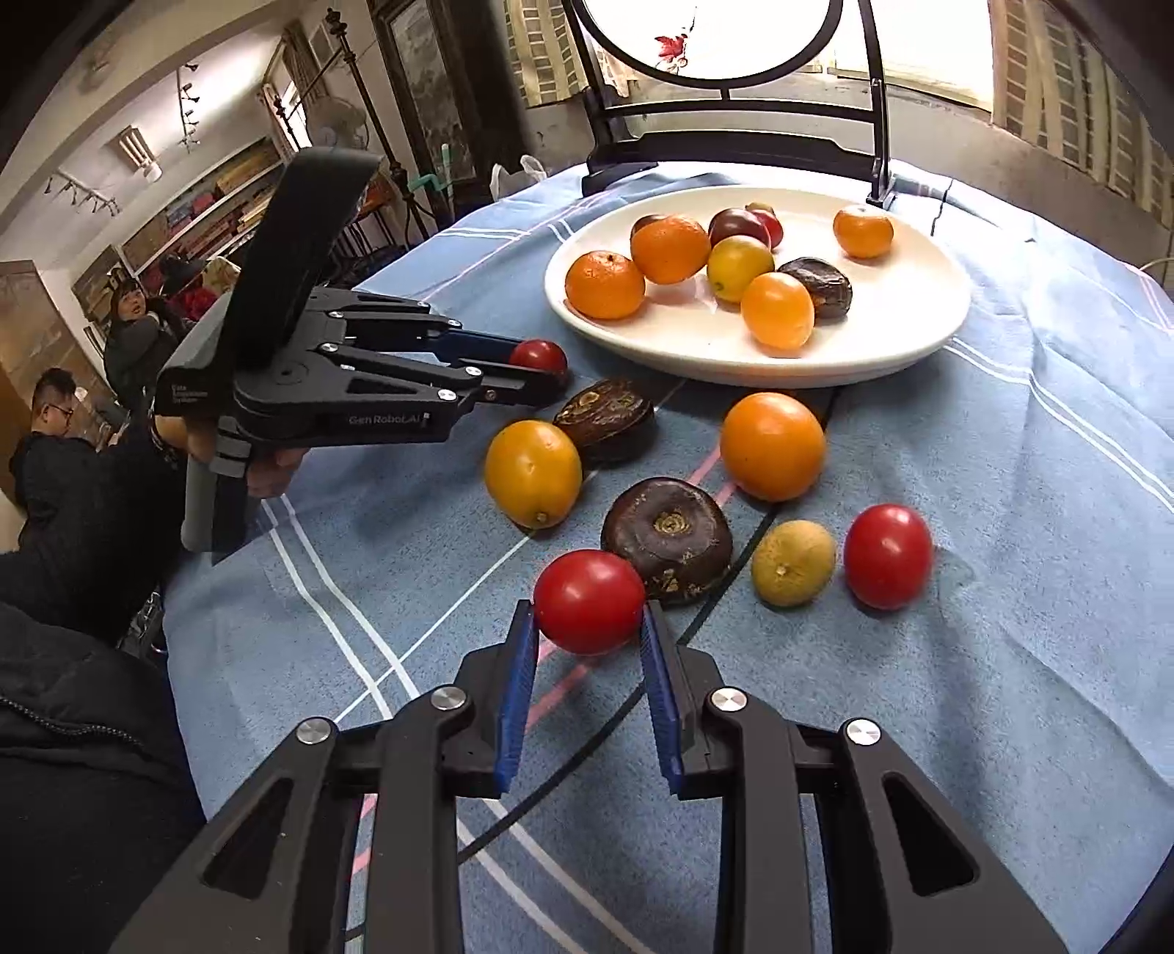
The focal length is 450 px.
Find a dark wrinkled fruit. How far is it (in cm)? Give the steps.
Position in the image: (662, 525)
Opposite edges: (626, 490), (714, 584)
Apparent span = sqrt((714 - 626)^2 + (584 - 490)^2) = 129 px
Actual span ≈ 4.2 cm
Depth = focal length * actual span / apparent span = 450 * 4.2 / 129 = 14.7 cm
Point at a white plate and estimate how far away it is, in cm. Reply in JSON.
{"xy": [910, 299], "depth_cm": 19.6}
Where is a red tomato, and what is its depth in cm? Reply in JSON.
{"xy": [886, 548], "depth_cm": 11.0}
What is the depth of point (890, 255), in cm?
22.1
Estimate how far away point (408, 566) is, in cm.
17.5
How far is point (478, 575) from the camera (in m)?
0.166
